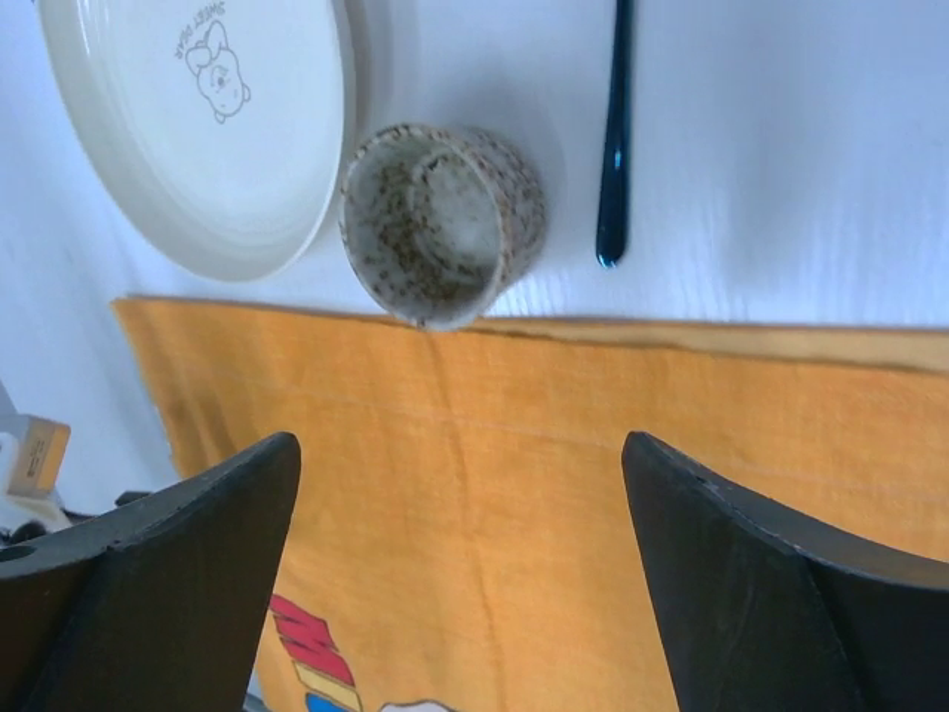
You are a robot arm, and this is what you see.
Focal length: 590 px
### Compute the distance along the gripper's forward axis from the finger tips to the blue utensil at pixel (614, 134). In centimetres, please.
10 centimetres

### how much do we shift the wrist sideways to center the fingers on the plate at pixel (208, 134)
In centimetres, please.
13 centimetres to the left

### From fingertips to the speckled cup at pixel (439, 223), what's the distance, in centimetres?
12 centimetres

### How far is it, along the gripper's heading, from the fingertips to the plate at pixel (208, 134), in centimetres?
19 centimetres

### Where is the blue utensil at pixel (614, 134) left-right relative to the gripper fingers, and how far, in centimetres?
5 centimetres to the right

